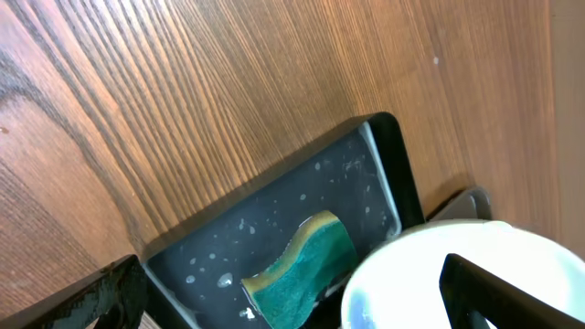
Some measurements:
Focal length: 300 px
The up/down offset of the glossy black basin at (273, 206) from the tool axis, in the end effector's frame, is 3.5 in down.
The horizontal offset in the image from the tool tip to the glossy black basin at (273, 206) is 0.7 in to the left.
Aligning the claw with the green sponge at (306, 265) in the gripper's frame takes 0.5 in to the right and 5.4 in down.
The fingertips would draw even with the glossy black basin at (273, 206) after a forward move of 6.6 in.
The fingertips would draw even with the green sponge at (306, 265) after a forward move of 5.6 in.
